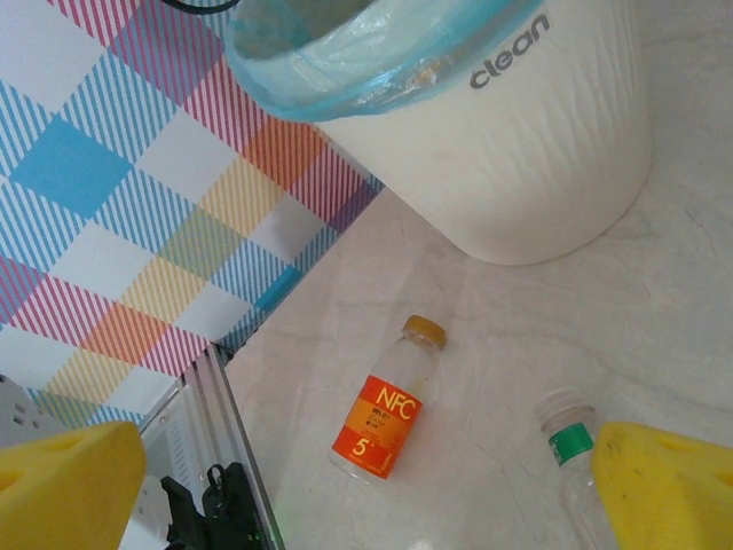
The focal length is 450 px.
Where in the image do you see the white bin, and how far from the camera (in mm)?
(515, 148), 296 mm

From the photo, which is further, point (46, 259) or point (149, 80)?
point (46, 259)

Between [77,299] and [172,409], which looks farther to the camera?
[172,409]

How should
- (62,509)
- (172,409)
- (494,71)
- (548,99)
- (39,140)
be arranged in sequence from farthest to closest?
(172,409), (39,140), (548,99), (494,71), (62,509)

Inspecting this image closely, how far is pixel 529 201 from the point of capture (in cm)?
34.6

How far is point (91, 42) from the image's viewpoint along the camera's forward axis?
445 mm

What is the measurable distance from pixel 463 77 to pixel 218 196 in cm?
42.7

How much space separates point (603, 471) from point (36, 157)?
577mm

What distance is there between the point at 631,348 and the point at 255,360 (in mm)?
458

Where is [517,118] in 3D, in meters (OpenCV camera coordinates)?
(0.096, -0.097, 0.275)

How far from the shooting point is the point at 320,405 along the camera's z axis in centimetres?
52.1

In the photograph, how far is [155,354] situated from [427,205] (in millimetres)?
504

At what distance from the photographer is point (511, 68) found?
0.245 metres

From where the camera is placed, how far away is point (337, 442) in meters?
0.404

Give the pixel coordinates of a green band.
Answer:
[572, 440]

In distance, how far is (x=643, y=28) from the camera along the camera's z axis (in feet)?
1.571

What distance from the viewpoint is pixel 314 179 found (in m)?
0.642

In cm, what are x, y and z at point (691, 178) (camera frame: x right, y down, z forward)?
(28.2, -8.4, 38.1)

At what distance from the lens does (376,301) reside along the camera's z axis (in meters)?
0.539
